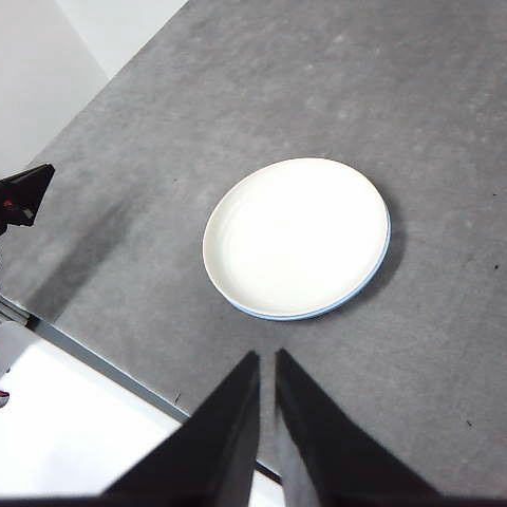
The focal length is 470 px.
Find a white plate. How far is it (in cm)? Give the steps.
Location: (296, 236)
Edge pixels: (232, 303), (362, 173)
Size in the image = √((362 − 232)² + (303 − 173)²) = 184 px
Physical size ≈ 19.9 cm
Depth = focal length × physical size ÷ size in the image = 470 × 19.9 ÷ 184 = 50.8 cm
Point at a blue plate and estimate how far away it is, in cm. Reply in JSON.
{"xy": [360, 283], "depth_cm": 44.9}
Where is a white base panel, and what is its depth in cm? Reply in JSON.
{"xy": [36, 424], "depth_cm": 51.4}
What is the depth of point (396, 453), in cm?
37.9
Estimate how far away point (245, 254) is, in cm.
53.9
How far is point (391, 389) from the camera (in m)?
0.409
